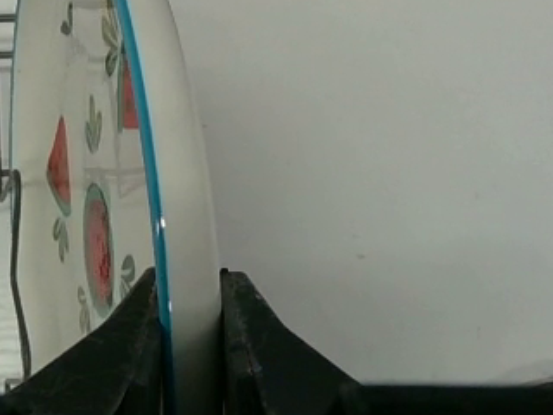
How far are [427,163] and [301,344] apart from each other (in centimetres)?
30.7

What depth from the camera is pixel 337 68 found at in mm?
391

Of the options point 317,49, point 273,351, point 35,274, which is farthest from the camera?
point 317,49

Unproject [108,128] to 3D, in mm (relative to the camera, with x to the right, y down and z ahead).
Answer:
(-49, -23, 193)

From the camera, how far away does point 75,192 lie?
0.221 m

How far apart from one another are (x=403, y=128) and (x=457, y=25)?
0.255ft

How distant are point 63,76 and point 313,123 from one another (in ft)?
0.608

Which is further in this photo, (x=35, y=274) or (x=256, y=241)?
(x=256, y=241)

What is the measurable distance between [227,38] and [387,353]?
19.0 cm

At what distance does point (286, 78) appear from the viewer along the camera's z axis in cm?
38.1

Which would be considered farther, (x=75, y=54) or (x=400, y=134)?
(x=400, y=134)

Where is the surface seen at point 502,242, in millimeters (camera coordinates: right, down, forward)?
(123, 19, 394)

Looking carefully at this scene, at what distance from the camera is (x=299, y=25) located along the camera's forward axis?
1.282ft

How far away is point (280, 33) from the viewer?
386mm

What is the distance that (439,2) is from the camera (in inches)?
16.45

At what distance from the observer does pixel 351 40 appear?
1.302 ft

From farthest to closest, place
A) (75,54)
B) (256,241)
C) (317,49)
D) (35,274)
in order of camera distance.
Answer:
1. (317,49)
2. (256,241)
3. (35,274)
4. (75,54)

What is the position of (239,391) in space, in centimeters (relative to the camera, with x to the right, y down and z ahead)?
(-0.5, 2.2, 8.3)

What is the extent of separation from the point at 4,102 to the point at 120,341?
0.902ft

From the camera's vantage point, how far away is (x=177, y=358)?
0.107 metres

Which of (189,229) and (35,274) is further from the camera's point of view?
(35,274)

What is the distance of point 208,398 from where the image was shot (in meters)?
0.110

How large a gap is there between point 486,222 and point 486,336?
62mm
